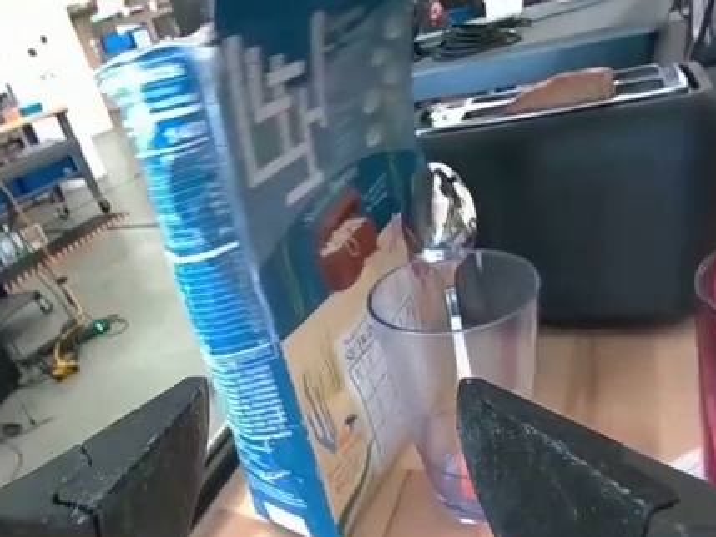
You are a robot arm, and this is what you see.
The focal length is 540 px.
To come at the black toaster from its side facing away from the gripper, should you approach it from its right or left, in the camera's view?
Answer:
right
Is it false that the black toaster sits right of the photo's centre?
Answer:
no
